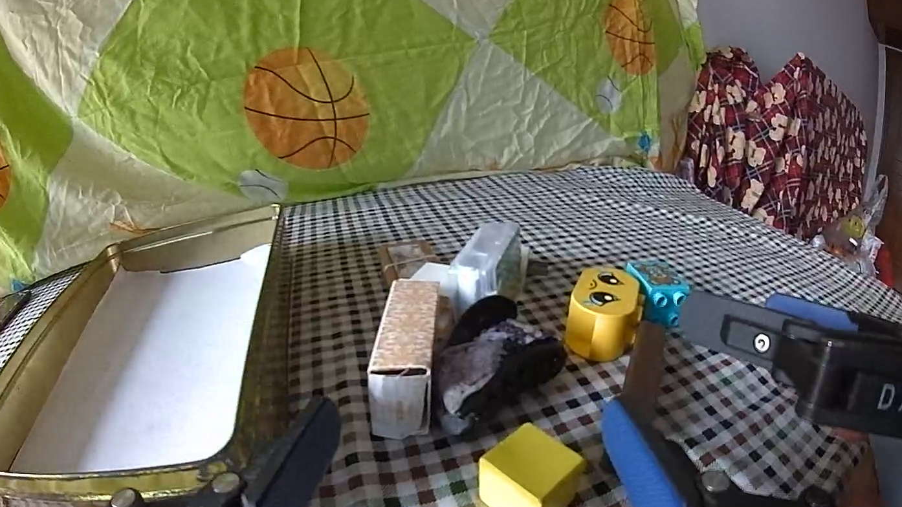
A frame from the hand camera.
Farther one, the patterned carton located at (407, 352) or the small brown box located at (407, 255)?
the small brown box
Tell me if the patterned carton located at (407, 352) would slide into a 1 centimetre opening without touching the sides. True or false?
false
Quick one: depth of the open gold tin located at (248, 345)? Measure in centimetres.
14.1 centimetres
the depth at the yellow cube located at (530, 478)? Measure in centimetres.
11.9 centimetres
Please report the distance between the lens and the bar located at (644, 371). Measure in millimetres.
170 millimetres
